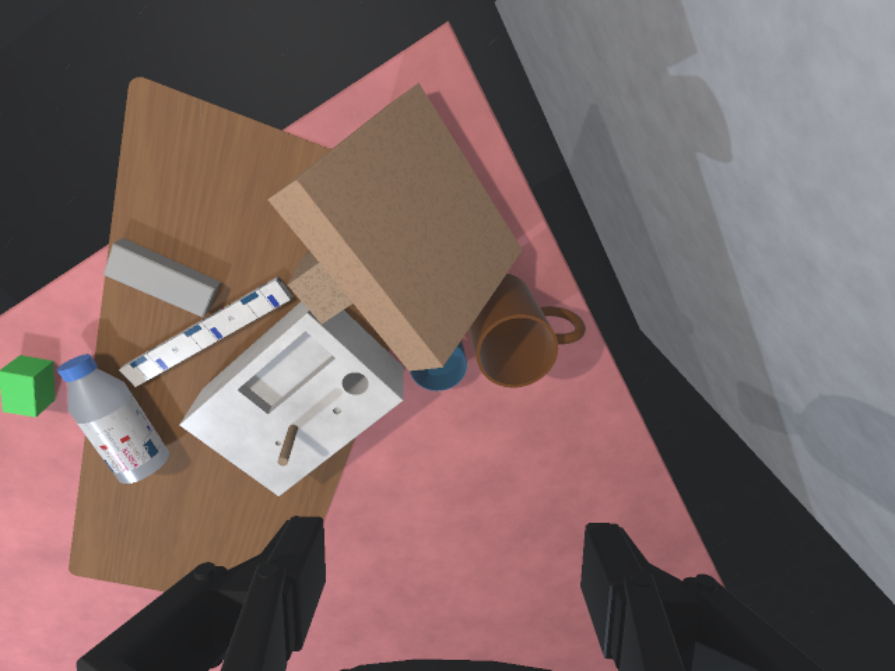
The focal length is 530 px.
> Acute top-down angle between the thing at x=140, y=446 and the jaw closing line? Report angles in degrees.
74
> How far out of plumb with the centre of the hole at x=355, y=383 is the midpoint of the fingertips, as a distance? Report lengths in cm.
15.5
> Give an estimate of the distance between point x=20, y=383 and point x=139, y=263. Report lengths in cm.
17.9
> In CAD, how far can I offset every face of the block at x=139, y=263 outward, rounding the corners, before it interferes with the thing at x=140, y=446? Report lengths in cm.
8.8
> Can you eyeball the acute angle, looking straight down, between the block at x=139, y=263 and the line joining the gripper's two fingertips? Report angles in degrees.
29
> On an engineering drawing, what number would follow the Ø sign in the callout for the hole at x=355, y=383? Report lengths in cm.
2.5
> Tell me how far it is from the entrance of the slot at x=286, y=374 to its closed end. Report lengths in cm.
1.4
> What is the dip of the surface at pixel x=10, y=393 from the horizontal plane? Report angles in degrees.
0
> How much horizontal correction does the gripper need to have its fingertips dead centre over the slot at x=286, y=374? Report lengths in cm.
18.1
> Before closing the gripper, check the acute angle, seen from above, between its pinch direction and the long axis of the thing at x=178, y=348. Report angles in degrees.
29
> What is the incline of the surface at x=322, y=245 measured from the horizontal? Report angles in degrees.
40
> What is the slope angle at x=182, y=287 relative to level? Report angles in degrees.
0
